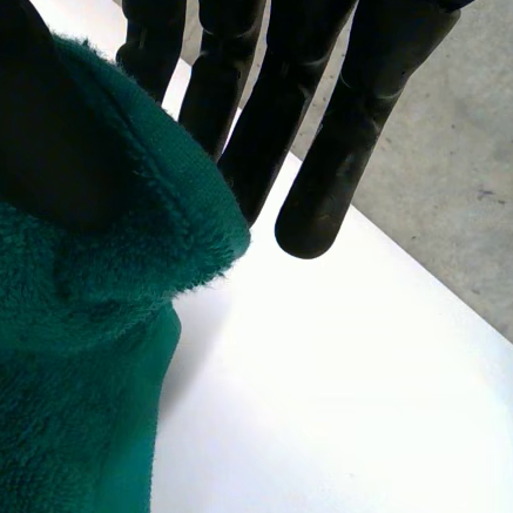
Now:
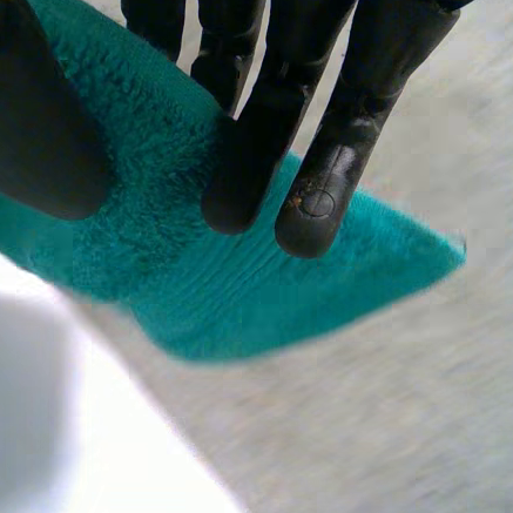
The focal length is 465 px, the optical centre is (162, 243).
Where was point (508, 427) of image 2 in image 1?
out of view
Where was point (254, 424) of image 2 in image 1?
[499, 221]
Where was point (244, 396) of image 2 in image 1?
[485, 190]
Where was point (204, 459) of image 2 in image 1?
[433, 270]
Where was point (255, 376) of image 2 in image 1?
[500, 163]
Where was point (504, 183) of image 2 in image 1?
out of view
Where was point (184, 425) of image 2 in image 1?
[405, 235]
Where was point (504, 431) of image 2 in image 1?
out of view
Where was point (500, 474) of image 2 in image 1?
out of view
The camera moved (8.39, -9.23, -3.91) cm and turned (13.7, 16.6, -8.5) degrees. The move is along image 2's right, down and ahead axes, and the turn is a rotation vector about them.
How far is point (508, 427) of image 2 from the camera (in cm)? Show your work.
Same point in image 1: out of view, so can't triangulate
Depth by eye ~ 55.0 cm
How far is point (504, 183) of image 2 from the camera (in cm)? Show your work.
Same point in image 1: out of view, so can't triangulate
Depth by eye ~ 54.0 cm
